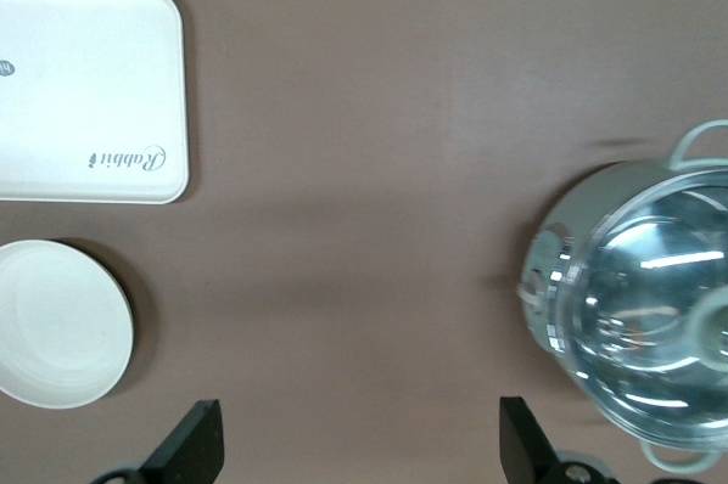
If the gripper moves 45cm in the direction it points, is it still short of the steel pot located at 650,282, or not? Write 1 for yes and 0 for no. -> 0
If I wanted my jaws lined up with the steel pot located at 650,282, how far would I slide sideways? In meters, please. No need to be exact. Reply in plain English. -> Taken left-right from the claw, the steel pot located at 650,282 is located 0.23m to the right.
